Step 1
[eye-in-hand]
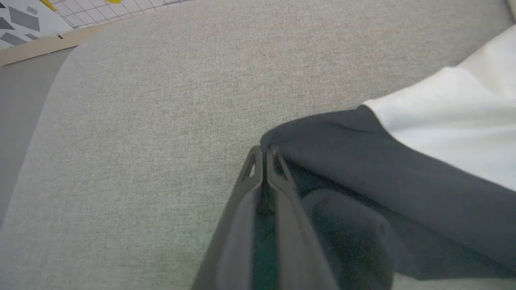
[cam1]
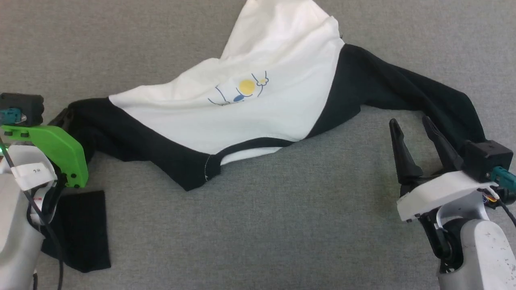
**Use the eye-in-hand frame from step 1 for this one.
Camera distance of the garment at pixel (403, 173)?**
I'd say 11.9 cm.

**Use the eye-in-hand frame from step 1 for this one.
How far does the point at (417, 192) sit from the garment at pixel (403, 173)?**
Roughly 1.3 cm.

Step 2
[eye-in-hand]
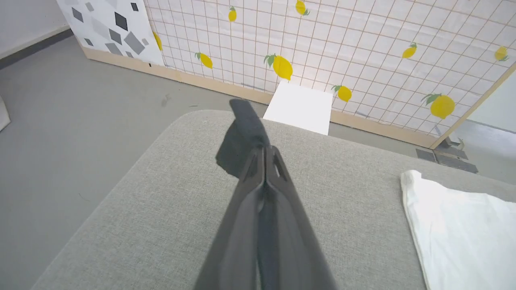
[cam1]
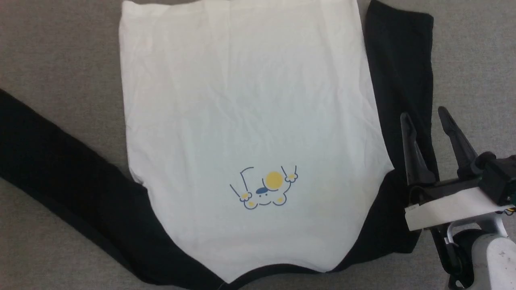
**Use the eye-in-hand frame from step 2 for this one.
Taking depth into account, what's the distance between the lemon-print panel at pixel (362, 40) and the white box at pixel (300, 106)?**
My estimate is 28.8 cm.

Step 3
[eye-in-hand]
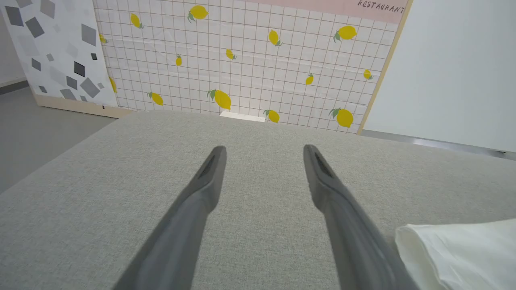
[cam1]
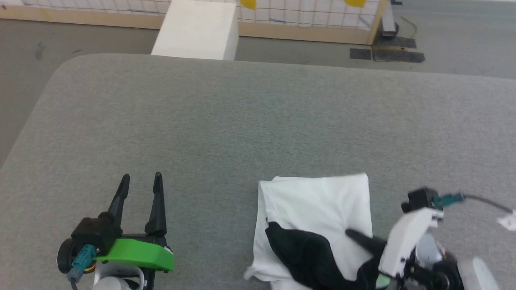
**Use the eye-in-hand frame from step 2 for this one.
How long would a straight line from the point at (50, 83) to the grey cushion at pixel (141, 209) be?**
Roughly 128.8 cm in a straight line.

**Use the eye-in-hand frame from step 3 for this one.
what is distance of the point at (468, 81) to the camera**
It's 95.1 cm away.

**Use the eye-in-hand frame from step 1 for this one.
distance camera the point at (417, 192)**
Approximately 11.3 cm.

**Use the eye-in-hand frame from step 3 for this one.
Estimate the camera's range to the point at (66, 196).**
23.8 cm.

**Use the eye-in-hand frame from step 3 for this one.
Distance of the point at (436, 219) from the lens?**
I'd say 25.0 cm.

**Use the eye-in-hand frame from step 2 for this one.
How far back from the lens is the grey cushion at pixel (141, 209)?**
24.7 cm or so.

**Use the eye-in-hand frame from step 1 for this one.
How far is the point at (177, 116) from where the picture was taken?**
17.8 cm from the camera.

